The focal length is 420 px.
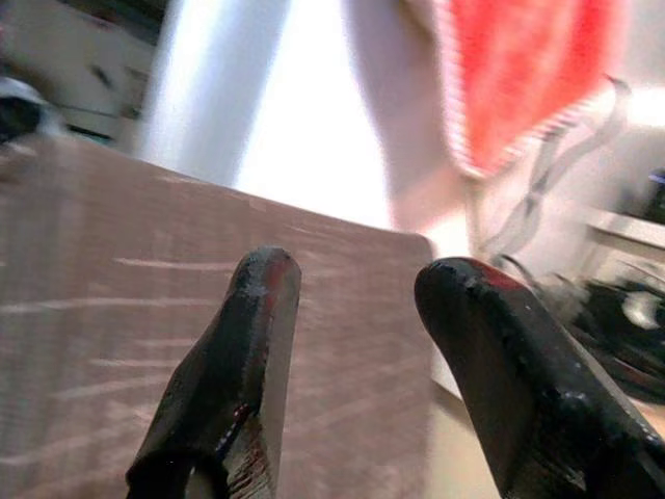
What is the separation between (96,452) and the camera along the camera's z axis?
19.7 centimetres

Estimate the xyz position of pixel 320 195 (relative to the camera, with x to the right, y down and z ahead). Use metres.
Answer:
(-0.010, -0.038, 0.332)

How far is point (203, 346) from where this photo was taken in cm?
6.3

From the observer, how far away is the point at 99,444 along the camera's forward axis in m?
0.20

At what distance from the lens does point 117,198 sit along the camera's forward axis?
199 millimetres

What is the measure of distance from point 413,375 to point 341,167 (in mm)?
185

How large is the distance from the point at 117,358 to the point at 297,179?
6.81 inches

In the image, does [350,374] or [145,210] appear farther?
[350,374]

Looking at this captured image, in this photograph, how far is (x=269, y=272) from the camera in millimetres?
82

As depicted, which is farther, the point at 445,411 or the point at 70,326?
the point at 445,411

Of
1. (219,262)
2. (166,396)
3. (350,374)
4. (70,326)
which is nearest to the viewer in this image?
(166,396)

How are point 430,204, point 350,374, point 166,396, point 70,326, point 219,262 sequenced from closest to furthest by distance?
point 166,396, point 70,326, point 219,262, point 350,374, point 430,204

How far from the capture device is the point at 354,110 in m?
0.32

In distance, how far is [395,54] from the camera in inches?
12.84

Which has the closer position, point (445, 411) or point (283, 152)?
point (283, 152)

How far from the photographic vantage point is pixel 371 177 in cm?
35.7

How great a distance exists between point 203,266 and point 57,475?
0.375ft

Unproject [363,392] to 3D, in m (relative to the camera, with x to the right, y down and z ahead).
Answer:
(0.023, 0.114, 0.323)

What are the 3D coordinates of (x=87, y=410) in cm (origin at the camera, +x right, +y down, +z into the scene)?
(-11.4, 7.7, 19.2)

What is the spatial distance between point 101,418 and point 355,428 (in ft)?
0.61

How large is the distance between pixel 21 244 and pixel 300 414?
0.20 m

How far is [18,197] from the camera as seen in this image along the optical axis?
0.585ft

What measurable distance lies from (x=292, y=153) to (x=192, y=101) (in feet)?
0.40
